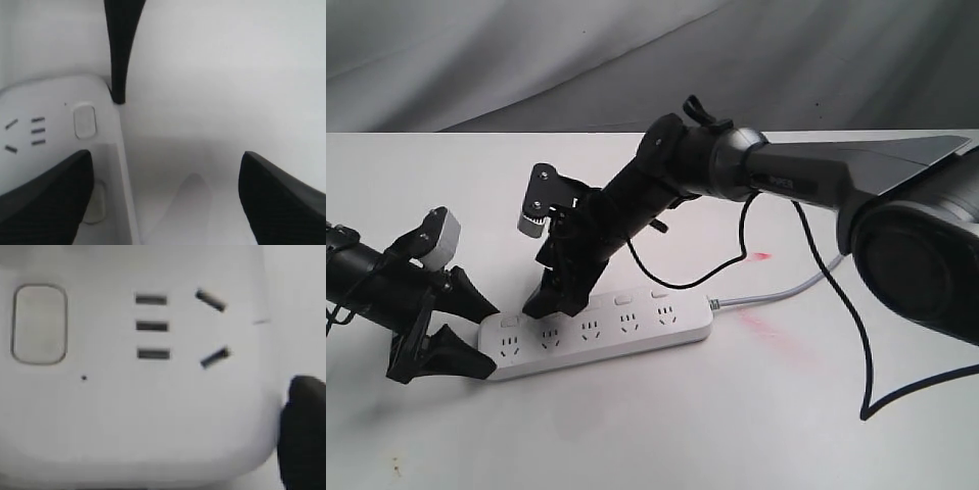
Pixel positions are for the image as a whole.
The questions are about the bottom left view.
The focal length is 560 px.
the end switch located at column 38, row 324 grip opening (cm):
1.1
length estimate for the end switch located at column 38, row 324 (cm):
1.7
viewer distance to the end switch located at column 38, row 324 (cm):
11.6
